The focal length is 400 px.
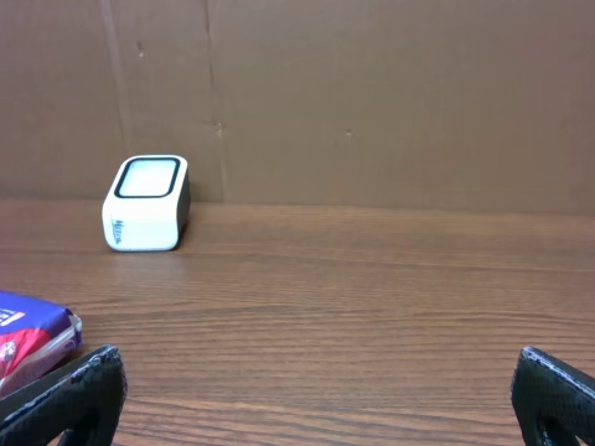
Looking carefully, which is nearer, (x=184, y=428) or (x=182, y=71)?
(x=184, y=428)

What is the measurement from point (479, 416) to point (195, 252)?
0.36 metres

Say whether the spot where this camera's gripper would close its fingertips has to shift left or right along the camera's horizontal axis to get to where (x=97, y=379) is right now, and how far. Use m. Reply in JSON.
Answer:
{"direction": "left", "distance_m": 0.046}

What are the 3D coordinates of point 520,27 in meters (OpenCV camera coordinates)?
(0.290, -0.255, 0.506)

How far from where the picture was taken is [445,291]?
43.1cm

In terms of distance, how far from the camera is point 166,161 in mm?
556

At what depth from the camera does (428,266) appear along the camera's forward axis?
47.6cm

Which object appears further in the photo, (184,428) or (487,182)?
(487,182)

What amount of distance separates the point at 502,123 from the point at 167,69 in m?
0.48

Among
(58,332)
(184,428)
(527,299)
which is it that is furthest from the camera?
(527,299)

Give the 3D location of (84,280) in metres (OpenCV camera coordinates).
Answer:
(-0.236, 0.064, 0.457)

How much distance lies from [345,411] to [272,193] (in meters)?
0.40

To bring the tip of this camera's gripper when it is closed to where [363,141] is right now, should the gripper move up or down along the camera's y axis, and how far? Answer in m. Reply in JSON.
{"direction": "up", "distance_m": 0.155}

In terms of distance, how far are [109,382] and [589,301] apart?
1.566 ft

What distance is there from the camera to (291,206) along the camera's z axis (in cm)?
64.1

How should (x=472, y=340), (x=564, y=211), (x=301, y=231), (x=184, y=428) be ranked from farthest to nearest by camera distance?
(x=564, y=211), (x=301, y=231), (x=472, y=340), (x=184, y=428)

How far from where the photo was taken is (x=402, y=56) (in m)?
0.54

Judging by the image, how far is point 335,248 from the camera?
1.701 feet

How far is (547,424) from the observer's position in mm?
80

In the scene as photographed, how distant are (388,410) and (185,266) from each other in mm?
287

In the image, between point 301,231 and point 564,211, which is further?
point 564,211

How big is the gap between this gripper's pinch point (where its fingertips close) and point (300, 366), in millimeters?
258

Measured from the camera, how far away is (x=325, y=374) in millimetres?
329

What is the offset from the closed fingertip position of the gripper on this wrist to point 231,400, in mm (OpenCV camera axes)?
(-54, 101, 213)

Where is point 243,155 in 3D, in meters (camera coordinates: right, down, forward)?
(-0.082, -0.104, 0.621)

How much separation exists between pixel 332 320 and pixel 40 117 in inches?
21.64

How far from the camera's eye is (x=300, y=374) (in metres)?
0.33
